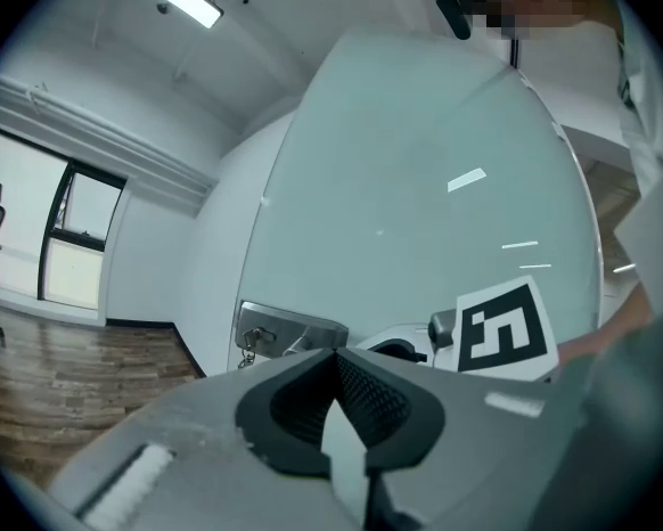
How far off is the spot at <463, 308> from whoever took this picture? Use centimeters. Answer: Estimated at 11.7 cm.
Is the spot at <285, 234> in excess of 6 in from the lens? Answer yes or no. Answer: yes
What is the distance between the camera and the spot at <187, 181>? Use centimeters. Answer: Depth: 164.6 cm.
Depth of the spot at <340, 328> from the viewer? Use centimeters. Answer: Estimated at 22.2 cm.
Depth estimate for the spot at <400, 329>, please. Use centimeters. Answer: About 18.5 cm from the camera.
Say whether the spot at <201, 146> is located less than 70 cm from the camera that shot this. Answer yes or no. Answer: no
